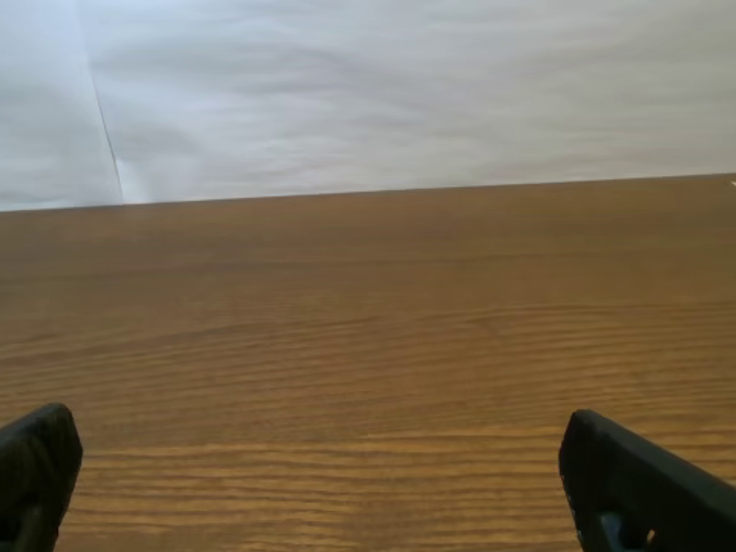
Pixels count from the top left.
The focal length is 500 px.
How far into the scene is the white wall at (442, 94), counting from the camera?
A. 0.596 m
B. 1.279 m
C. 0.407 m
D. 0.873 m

A

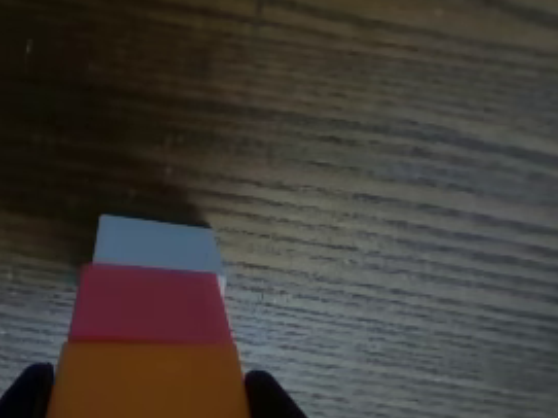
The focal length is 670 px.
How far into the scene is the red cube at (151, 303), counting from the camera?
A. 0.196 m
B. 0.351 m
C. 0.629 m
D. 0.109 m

D

